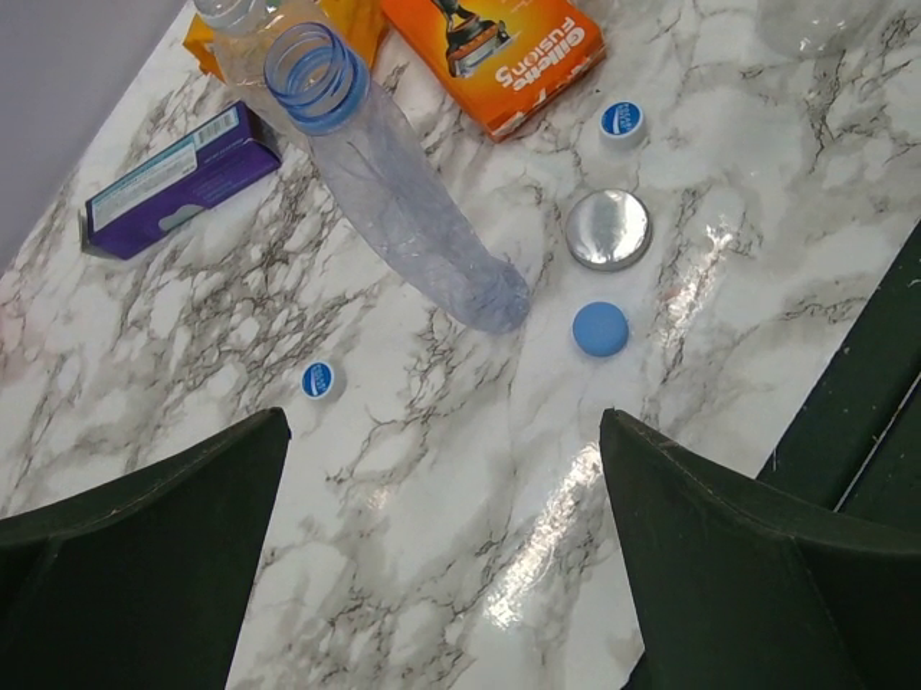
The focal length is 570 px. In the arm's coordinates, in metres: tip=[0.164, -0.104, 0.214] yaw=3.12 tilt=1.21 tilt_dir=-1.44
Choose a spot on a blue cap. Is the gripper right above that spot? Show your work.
Blue cap: at (599, 324)
Going straight down, the gripper lands at: (582, 482)
Offset right in the image: about 0.018 m
Offset up in the image: about 0.091 m
Image right, in the arm's axes = (cos(yaw), sin(yaw)) = (cos(3.12), sin(3.12)) = (-1.000, 0.022)
Image up, in the arm's axes = (-sin(yaw), cos(yaw)) = (-0.022, -1.000)
Move = offset right * image right + offset up * image up = 0.018 * (-1.000, 0.022) + 0.091 * (-0.022, -1.000) = (-0.020, -0.091) m
New position = tip + move = (0.164, -0.104) + (-0.020, -0.091) = (0.144, -0.195) m
Length of the move = sqrt((-0.020)^2 + (-0.091)^2) = 0.093 m
Lined up (within 0.02 m)? 0.093 >= 0.02, so no
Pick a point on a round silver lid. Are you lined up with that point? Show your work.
Round silver lid: at (609, 233)
Going straight down, the gripper lands at: (582, 482)
Offset right in the image: about 0.029 m
Offset up in the image: about 0.151 m
Image right, in the arm's axes = (cos(yaw), sin(yaw)) = (cos(3.12), sin(3.12)) = (-1.000, 0.022)
Image up, in the arm's axes = (-sin(yaw), cos(yaw)) = (-0.022, -1.000)
Move = offset right * image right + offset up * image up = 0.029 * (-1.000, 0.022) + 0.151 * (-0.022, -1.000) = (-0.032, -0.150) m
New position = tip + move = (0.164, -0.104) + (-0.032, -0.150) = (0.132, -0.254) m
Length of the move = sqrt((-0.032)^2 + (-0.150)^2) = 0.153 m
Lined up (within 0.02 m)? 0.153 >= 0.02, so no
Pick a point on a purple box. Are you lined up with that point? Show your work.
Purple box: at (232, 151)
Going straight down, the gripper lands at: (582, 482)
Offset right in the image: about -0.261 m
Offset up in the image: about 0.269 m
Image right, in the arm's axes = (cos(yaw), sin(yaw)) = (cos(3.12), sin(3.12)) = (-1.000, 0.022)
Image up, in the arm's axes = (-sin(yaw), cos(yaw)) = (-0.022, -1.000)
Move = offset right * image right + offset up * image up = -0.261 * (-1.000, 0.022) + 0.269 * (-0.022, -1.000) = (0.255, -0.275) m
New position = tip + move = (0.164, -0.104) + (0.255, -0.275) = (0.419, -0.379) m
Length of the move = sqrt(0.255^2 + (-0.275)^2) = 0.375 m
Lined up (within 0.02 m)? 0.375 >= 0.02, so no
